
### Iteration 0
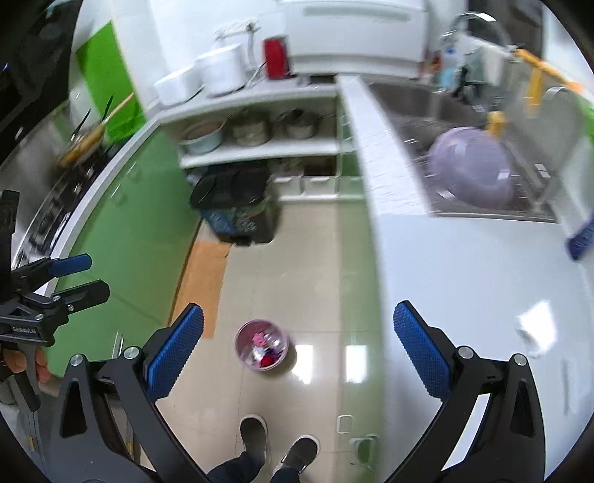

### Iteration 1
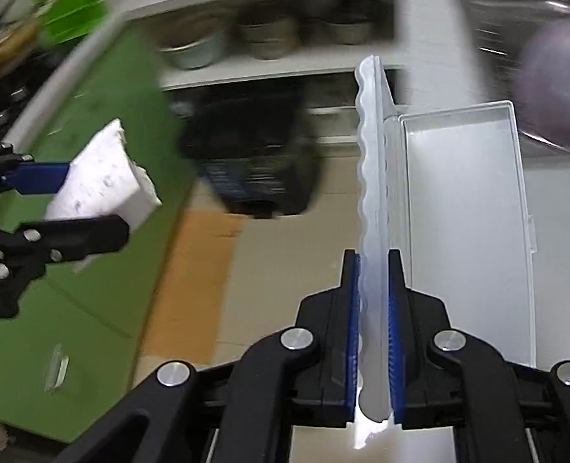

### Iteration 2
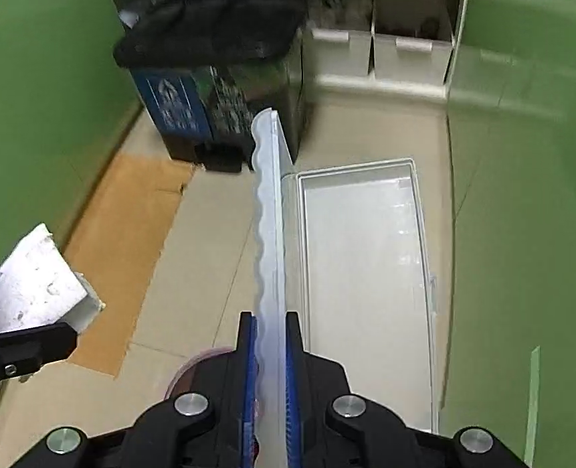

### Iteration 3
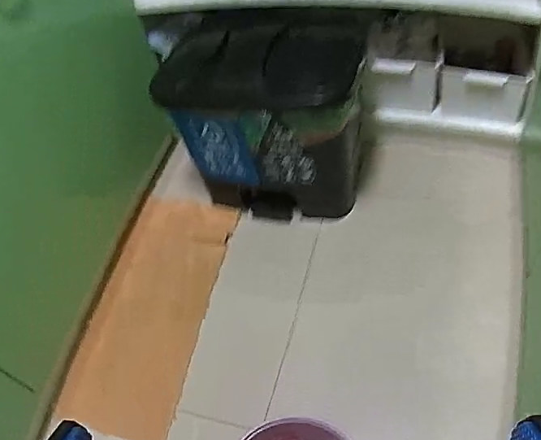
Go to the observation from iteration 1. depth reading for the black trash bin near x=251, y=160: 121.2 centimetres.
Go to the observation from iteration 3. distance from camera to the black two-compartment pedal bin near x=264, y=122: 93.0 centimetres.
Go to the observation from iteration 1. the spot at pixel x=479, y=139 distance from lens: 16.9 centimetres.
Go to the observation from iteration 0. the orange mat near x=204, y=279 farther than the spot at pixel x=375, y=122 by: 76.6 centimetres.
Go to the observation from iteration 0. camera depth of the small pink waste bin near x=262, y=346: 94.9 centimetres.
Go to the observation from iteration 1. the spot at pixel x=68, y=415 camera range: 93.9 centimetres.
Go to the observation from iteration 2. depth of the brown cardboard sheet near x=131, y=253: 94.4 centimetres.
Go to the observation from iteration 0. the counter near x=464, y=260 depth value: 24.8 centimetres.
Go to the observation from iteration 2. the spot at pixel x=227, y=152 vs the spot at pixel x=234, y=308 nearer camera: The spot at pixel x=234, y=308.
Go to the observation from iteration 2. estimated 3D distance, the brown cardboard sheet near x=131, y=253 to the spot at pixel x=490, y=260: 78.1 centimetres.
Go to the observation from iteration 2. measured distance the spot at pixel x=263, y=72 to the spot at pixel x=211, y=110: 17.4 centimetres.
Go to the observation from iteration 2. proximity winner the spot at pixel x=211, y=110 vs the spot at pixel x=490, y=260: The spot at pixel x=490, y=260.
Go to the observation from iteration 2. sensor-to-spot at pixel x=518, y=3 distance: 43.5 centimetres.
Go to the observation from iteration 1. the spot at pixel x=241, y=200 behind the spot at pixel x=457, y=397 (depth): 137.9 centimetres.
